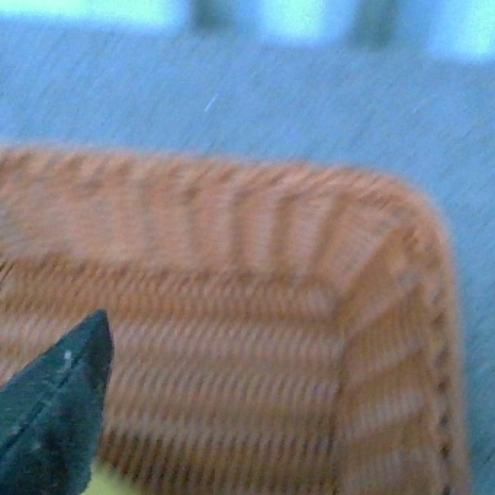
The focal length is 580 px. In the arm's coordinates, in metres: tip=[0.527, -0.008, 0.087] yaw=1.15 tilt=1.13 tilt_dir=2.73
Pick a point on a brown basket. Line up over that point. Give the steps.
Brown basket: at (283, 401)
Where the gripper would land: (292, 481)
Offset right in the image ≈ -0.004 m
Offset up in the image ≈ 0.033 m
Image right, in the arm's axes = (cos(yaw), sin(yaw)) = (cos(1.15), sin(1.15)) = (0.408, 0.913)
Image up, in the arm's axes = (-sin(yaw), cos(yaw)) = (-0.913, 0.408)
Move = offset right × image right + offset up × image up = -0.004 × (0.408, 0.913) + 0.033 × (-0.913, 0.408) = (-0.032, 0.010) m
New position = tip + move = (0.527, -0.008) + (-0.032, 0.010) = (0.495, 0.002) m
Distance to move = √((-0.032)² + 0.010²) = 0.034 m
Already lined up (within 0.02 m)? 0.034 ≥ 0.02, so no
